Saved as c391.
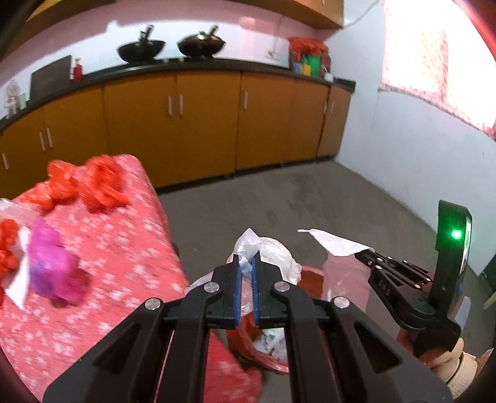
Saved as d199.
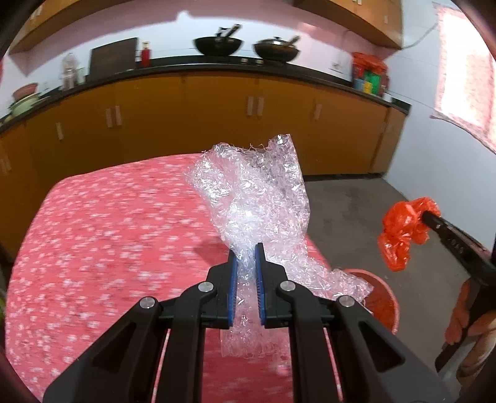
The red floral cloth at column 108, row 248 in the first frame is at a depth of 18 cm.
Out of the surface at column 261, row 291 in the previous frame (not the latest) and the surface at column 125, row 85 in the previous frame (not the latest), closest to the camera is the surface at column 261, row 291 in the previous frame (not the latest).
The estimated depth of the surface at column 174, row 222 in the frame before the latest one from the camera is 94 cm.
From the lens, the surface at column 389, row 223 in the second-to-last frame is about 106 cm away.
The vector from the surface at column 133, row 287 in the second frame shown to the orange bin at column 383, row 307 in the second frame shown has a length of 65 cm.
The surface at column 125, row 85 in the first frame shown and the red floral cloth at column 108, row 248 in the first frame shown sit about 88 cm from each other.
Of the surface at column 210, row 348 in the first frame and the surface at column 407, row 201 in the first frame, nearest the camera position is the surface at column 210, row 348 in the first frame.
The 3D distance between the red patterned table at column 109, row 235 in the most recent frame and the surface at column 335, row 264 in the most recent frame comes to 92 cm.
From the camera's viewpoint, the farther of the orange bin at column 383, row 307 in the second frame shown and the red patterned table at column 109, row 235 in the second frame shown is the orange bin.
